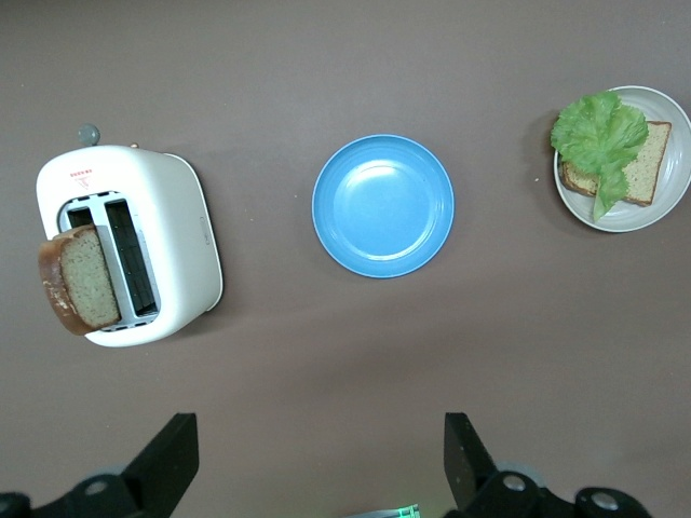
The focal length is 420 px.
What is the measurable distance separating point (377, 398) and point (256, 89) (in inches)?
19.38

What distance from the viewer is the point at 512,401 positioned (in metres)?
0.654

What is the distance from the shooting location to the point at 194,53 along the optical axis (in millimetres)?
575

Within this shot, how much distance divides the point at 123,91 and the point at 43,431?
1.773ft

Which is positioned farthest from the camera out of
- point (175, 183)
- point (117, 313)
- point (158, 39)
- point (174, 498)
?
point (158, 39)

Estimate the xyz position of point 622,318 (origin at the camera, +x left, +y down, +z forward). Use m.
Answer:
(-0.418, 0.085, 0.635)

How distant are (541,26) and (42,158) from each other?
28.67 inches

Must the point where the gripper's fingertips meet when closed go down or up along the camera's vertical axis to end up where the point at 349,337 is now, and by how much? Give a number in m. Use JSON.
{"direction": "down", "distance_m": 0.050}

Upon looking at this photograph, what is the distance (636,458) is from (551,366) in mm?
217

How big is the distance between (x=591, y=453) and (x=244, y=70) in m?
0.791

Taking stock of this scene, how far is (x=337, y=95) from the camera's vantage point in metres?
0.584

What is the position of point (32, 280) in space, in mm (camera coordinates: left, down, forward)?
(475, 25, 623)

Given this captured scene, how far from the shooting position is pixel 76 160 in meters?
0.436

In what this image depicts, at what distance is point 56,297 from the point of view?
389mm

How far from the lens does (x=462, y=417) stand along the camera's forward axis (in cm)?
14.7

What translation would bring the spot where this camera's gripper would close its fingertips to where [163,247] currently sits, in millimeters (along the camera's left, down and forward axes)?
(192, -80, 292)

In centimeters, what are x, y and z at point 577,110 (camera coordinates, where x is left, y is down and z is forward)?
(-30.8, -20.6, 56.0)

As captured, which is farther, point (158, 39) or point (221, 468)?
point (221, 468)

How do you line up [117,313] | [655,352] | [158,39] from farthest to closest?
[655,352] → [158,39] → [117,313]

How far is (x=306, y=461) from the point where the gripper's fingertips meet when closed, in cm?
56.8

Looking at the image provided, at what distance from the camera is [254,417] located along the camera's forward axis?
0.656 metres

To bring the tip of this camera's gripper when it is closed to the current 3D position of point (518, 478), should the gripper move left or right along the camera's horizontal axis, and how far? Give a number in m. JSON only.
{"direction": "right", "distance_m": 0.053}

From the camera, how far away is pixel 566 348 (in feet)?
2.104

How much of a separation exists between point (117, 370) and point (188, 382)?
0.112 metres

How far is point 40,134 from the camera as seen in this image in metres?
0.590

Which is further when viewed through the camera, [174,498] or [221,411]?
[221,411]

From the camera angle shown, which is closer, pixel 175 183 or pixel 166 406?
pixel 175 183
